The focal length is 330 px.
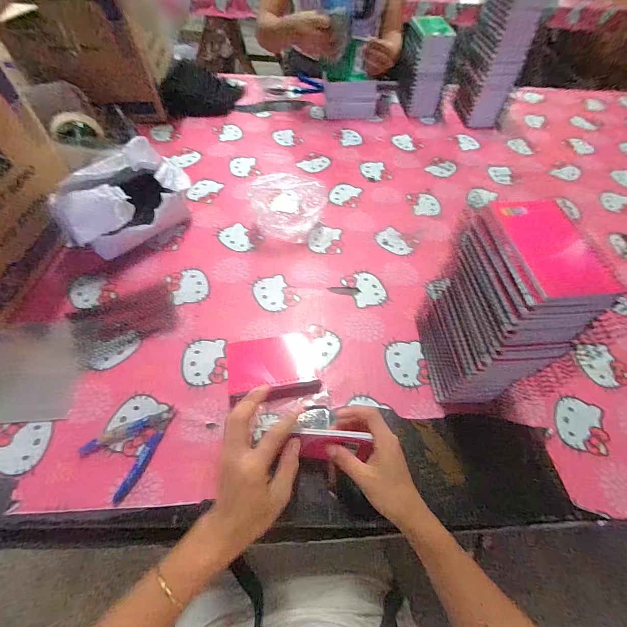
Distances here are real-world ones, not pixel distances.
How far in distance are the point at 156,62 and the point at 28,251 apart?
0.675 metres

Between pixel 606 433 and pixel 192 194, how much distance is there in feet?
2.844

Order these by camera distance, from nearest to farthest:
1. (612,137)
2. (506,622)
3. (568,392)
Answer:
(506,622), (568,392), (612,137)

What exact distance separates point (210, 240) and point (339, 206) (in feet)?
0.948

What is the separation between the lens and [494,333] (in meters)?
0.357

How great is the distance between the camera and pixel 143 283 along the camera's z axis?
1.987 ft

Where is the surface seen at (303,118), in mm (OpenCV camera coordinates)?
(-28, -560, 958)

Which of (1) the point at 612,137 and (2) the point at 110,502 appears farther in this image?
(1) the point at 612,137

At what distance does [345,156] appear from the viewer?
856 mm

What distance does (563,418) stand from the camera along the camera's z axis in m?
0.491

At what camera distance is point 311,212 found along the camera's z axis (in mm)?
663

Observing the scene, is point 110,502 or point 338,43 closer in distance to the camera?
point 110,502

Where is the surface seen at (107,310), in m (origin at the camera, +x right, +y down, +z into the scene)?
(-0.350, -0.005, 0.569)

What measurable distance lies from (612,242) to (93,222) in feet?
3.368

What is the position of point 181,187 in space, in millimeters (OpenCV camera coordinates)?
(-256, -245, 650)

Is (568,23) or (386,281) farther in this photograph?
(568,23)

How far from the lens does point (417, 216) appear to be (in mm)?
733

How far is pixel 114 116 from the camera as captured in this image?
0.736m

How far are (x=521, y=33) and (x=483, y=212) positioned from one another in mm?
773

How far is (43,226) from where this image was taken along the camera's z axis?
0.585 meters

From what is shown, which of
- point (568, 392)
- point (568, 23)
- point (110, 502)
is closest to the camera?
point (110, 502)

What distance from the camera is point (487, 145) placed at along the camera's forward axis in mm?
909

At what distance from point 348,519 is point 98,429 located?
351 millimetres
